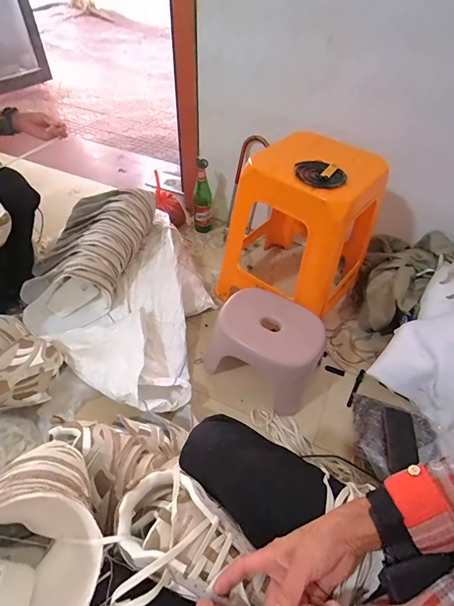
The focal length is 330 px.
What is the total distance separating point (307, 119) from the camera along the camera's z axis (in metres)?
1.214

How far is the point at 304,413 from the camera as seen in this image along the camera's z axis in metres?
0.922

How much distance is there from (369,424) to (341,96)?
36.54 inches

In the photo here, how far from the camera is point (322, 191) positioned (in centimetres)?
75.6

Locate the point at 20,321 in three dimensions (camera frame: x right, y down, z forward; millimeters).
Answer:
(-597, 53, 968)

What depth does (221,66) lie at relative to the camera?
1.046m

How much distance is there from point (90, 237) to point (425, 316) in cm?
102.8

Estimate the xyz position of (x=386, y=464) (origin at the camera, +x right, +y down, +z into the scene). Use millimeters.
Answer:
(367, 372, 771)

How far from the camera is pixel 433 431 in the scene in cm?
86.4

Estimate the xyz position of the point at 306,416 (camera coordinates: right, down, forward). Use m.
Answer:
(0.218, 0.312, 0.916)

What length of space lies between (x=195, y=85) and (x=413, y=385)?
45.09 inches

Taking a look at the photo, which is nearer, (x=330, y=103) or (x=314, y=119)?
(x=330, y=103)

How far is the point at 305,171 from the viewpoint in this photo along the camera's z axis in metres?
0.796

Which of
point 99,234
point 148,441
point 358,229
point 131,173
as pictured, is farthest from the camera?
point 131,173

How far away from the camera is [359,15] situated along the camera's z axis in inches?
27.11

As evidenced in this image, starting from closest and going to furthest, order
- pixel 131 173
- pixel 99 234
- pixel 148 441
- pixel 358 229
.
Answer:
pixel 148 441
pixel 99 234
pixel 358 229
pixel 131 173

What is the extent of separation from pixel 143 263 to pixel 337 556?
96.3 centimetres

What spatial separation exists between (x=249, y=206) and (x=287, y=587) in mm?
783

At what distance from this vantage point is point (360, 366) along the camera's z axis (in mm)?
1035

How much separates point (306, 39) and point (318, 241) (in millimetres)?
606

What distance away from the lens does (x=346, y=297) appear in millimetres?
1170

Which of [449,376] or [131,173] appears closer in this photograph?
[449,376]

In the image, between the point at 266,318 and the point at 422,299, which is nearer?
the point at 266,318
